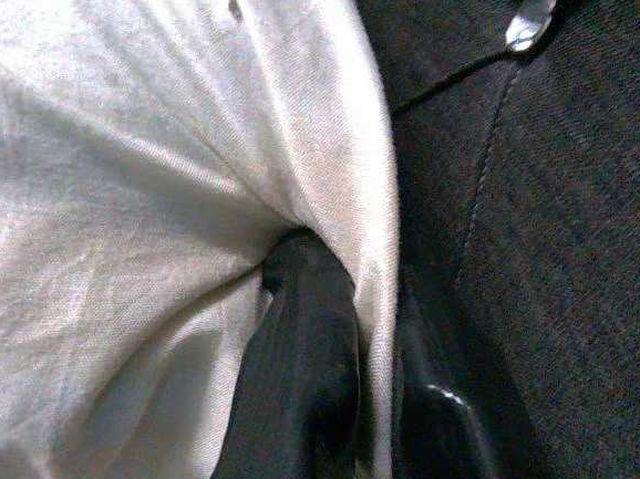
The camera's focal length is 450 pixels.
[request] depth from camera for the dark tufted headboard panel at [537, 185]
[reply] 7.8 centimeters
[request] For the log: distance between point [148, 323] and the dark tufted headboard panel at [537, 185]?
[reply] 7.2 centimeters
[request] How far is point [501, 235] away from point [293, 43]?
[reply] 4.9 centimeters
[request] For this image, determine the depth of point [222, 170].
[reply] 8.2 centimeters
[request] Find the real distance, not the image one, between point [316, 211] and point [222, 170].
[reply] 1.9 centimeters
